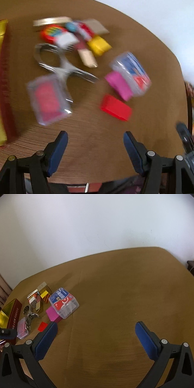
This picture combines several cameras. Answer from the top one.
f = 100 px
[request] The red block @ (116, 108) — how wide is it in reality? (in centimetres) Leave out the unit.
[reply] 3.2
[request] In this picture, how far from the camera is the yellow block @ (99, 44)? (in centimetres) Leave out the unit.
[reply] 19.1
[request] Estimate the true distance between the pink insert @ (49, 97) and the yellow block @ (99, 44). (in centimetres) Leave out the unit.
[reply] 14.2
